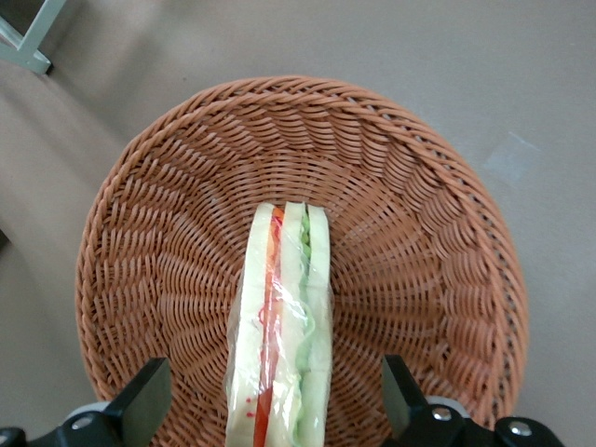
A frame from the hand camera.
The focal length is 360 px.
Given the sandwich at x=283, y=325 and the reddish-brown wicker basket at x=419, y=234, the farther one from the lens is the reddish-brown wicker basket.
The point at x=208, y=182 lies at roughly 28 centimetres from the camera.
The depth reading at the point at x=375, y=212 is 25 centimetres.
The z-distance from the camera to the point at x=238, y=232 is 27 centimetres.
